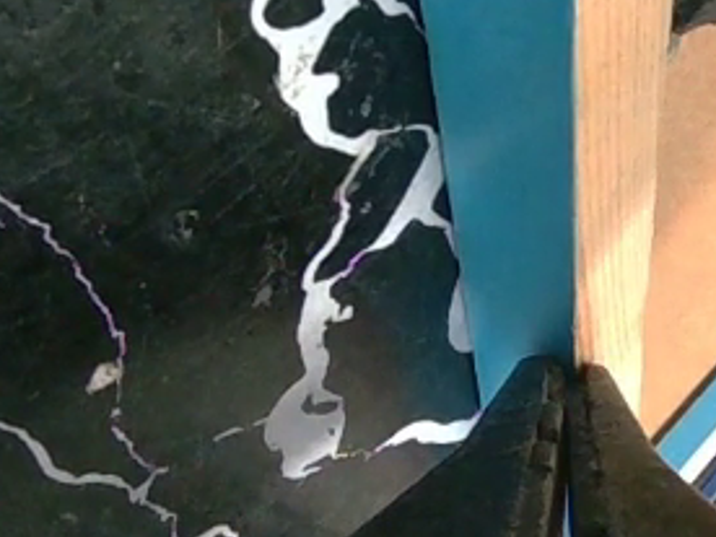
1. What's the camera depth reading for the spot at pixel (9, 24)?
8.1 cm
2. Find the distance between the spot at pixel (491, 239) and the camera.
13.1 cm
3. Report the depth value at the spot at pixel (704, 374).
23.9 cm
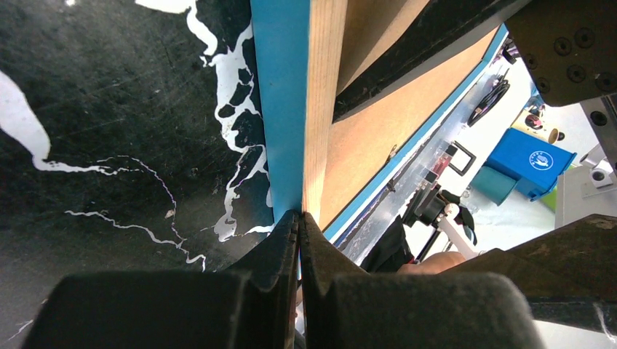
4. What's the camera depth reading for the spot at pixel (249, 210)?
14.6 cm
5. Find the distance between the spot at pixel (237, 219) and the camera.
14.1 cm
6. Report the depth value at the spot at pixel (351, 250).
51.6 cm
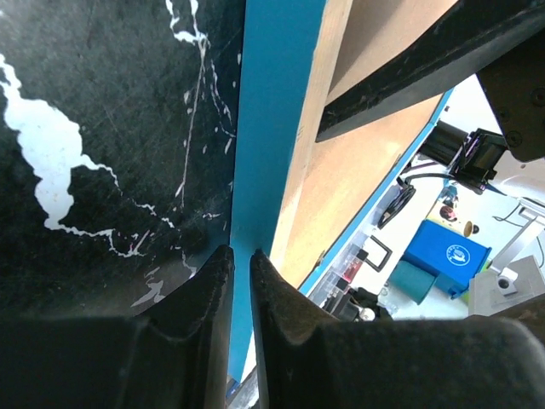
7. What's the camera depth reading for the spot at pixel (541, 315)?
11.6 cm
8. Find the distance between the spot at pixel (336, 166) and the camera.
21.6 cm
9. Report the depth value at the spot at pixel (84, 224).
7.8 cm
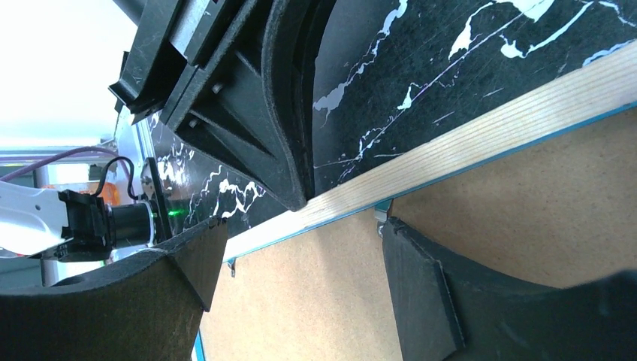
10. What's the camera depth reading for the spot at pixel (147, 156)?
52.8 cm
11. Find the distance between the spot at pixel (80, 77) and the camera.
57.4 cm
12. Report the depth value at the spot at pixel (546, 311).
4.6 cm
